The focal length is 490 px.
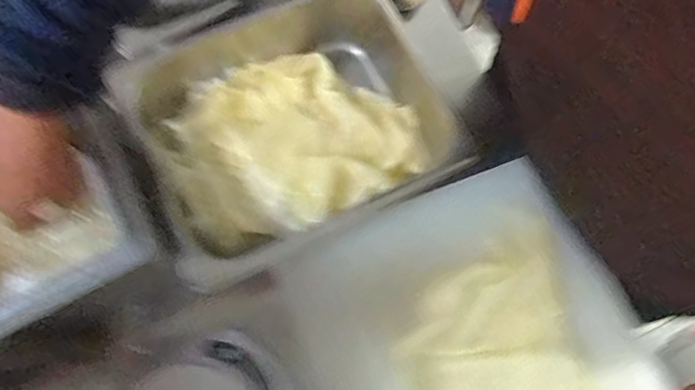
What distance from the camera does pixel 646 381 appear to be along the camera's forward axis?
0.53 meters

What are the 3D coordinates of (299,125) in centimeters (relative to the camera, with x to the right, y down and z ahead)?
(-5.6, -8.0, 56.2)

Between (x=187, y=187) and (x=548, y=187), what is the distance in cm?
43.7

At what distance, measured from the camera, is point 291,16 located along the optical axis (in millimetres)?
590

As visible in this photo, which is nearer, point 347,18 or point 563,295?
point 563,295

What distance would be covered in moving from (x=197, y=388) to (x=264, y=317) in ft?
0.33

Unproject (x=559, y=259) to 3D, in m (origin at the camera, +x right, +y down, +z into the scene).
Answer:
(0.250, 0.077, 0.575)

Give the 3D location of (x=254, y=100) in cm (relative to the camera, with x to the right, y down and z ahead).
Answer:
(-11.0, -11.3, 57.7)

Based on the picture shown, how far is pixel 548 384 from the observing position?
531 millimetres

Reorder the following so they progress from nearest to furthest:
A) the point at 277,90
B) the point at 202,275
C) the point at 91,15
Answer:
the point at 91,15 → the point at 202,275 → the point at 277,90

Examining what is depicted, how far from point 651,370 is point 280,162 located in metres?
0.47

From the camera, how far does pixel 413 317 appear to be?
21.11 inches

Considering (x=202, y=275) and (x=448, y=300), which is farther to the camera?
(x=448, y=300)

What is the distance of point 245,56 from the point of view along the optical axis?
60.0 centimetres

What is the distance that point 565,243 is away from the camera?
585 mm

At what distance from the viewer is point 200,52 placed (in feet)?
1.84

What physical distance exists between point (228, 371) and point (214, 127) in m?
0.27

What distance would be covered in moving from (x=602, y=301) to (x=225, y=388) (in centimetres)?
43.5

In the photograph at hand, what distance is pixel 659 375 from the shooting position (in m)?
0.53

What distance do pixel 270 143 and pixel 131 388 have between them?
293 millimetres

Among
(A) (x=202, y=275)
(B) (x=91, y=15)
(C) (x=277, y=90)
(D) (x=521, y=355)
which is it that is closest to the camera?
(B) (x=91, y=15)

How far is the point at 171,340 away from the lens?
1.746ft

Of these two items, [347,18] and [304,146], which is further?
[347,18]
